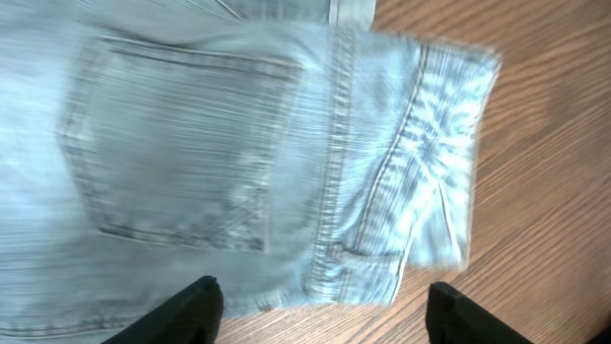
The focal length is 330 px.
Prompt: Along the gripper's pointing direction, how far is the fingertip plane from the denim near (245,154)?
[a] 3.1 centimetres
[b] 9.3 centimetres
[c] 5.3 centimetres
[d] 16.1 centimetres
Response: d

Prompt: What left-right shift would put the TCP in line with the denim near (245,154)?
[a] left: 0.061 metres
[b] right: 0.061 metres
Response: a

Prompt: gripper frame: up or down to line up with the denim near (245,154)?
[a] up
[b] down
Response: b

